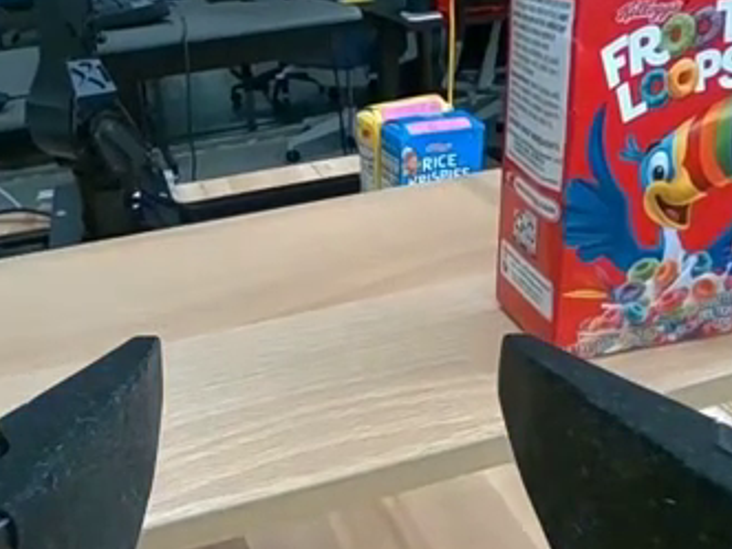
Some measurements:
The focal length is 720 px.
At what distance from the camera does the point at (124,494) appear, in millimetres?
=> 85 millimetres
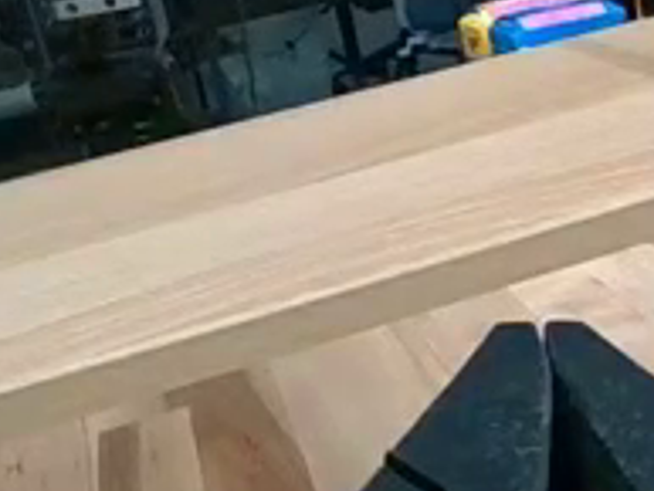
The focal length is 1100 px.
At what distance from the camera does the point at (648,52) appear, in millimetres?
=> 413 millimetres
